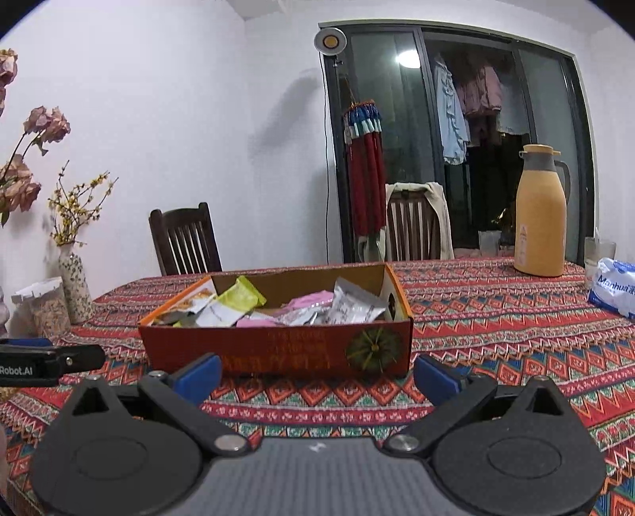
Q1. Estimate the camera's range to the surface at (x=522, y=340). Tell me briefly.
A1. 322 millimeters.

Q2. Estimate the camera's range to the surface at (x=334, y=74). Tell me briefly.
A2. 1645 millimeters.

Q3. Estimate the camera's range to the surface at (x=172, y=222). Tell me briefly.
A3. 1055 millimeters.

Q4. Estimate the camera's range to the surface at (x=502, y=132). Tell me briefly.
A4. 2333 millimeters.

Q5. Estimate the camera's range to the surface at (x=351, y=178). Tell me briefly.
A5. 1589 millimeters.

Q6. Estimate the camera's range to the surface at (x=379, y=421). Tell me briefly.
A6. 241 millimeters.

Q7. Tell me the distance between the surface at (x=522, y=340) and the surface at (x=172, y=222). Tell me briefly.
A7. 1173 millimeters or so.

